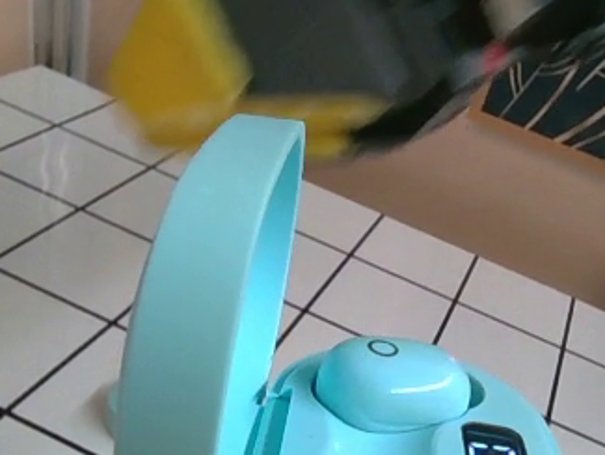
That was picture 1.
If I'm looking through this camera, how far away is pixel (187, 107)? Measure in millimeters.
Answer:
179 mm
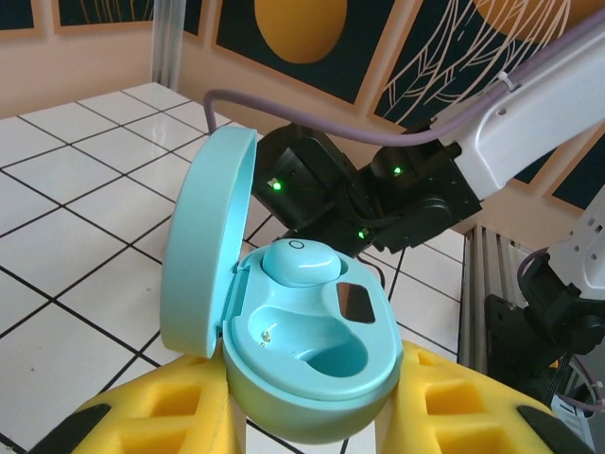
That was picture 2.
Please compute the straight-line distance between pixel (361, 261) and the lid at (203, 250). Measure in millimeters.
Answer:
475 mm
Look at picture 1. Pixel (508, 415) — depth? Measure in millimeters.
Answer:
95 mm
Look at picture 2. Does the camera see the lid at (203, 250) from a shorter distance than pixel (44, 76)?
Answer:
Yep
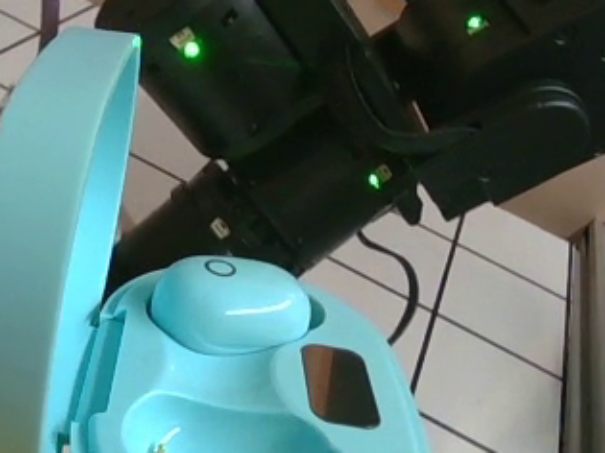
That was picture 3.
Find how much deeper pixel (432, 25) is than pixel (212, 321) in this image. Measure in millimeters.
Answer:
179 mm
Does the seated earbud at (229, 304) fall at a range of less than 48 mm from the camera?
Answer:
Nope
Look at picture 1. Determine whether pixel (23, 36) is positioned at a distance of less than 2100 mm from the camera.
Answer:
Yep
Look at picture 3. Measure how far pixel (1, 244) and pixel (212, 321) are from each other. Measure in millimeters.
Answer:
30 mm
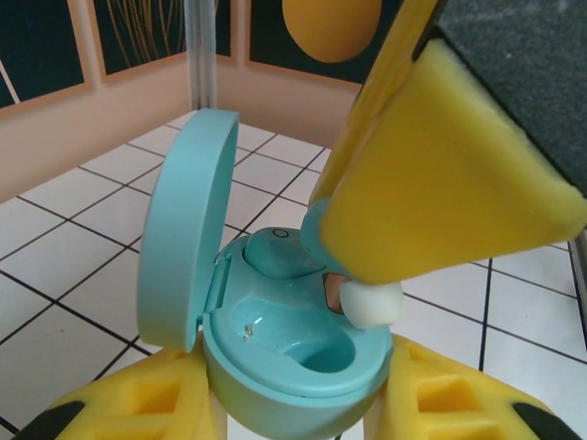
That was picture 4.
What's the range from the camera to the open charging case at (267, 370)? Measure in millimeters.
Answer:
71 mm
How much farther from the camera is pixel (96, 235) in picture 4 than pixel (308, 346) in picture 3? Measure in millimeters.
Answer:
383 mm
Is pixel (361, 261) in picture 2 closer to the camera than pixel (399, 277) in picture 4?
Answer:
Nope
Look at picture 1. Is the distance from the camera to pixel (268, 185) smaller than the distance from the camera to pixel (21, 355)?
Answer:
Yep
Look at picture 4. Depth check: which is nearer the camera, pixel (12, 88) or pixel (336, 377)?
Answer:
Pixel (336, 377)
